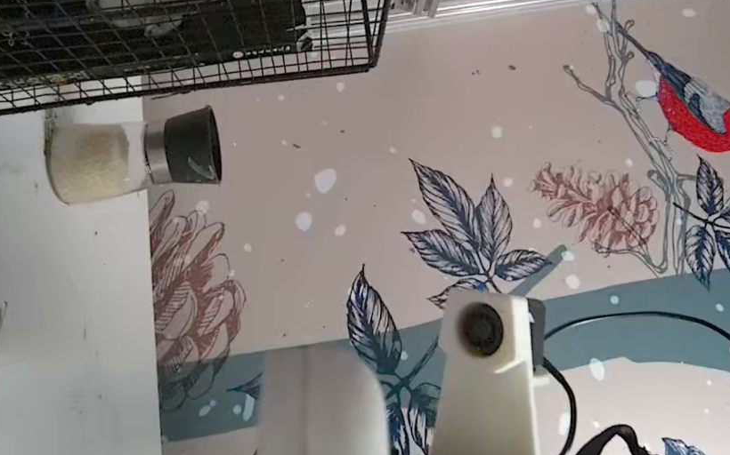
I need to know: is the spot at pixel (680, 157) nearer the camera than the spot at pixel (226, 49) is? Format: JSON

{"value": false}

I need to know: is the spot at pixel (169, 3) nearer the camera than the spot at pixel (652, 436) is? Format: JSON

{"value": true}

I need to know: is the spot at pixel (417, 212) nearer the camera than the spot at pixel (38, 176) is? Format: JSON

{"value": false}

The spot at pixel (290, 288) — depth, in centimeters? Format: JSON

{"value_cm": 81.0}

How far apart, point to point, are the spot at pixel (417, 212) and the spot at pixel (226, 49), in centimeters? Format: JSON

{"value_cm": 53.1}

